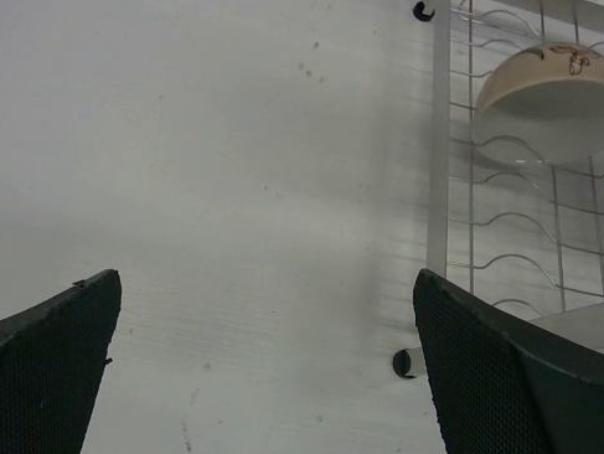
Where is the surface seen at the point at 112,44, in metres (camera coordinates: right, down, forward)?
(-0.173, -0.167, 0.432)

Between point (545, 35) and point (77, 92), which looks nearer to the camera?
point (77, 92)

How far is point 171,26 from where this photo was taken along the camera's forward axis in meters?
0.453

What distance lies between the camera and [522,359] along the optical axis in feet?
0.280

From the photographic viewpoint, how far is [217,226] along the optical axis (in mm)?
395

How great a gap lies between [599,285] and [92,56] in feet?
1.575

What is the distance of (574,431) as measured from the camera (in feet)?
0.230

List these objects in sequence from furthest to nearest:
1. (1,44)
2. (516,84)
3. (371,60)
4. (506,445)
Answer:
(371,60)
(1,44)
(516,84)
(506,445)

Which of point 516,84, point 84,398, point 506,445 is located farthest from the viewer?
point 516,84

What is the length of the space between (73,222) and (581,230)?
422mm

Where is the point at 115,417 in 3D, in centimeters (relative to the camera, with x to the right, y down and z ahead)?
(-12.9, 13.2, 33.0)

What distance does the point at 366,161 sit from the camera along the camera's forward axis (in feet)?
1.479

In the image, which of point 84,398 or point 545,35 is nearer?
point 84,398

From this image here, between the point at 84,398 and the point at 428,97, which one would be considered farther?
the point at 428,97

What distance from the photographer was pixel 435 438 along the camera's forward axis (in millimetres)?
377

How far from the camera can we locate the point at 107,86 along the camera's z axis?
417 mm

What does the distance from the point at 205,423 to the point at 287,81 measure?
1.013 ft

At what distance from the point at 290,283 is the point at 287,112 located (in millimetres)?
162

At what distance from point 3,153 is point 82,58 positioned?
0.110 metres

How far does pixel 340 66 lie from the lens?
0.483m

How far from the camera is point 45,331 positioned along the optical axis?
10.2cm

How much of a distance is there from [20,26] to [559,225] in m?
0.504

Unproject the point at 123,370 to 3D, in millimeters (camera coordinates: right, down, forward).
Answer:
(-128, 102, 342)
